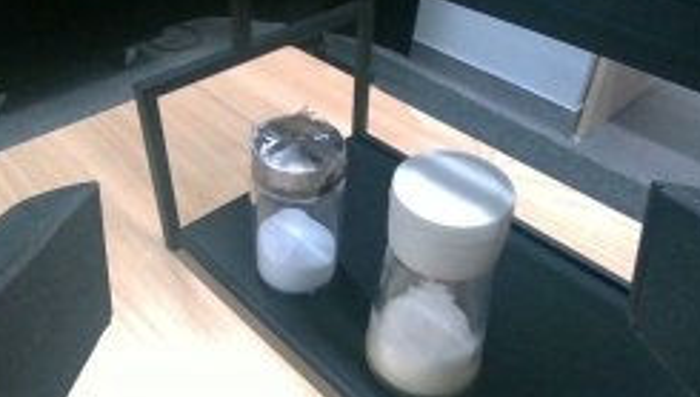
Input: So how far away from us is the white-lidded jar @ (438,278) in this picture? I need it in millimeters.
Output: 293 millimeters
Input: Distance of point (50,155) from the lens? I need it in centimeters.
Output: 54.1 centimeters
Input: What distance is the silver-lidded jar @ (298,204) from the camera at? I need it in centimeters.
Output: 36.6 centimeters
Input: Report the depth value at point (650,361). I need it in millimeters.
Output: 395 millimeters
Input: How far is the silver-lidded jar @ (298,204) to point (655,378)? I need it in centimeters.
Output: 23.8 centimeters
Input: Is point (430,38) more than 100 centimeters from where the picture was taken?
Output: yes
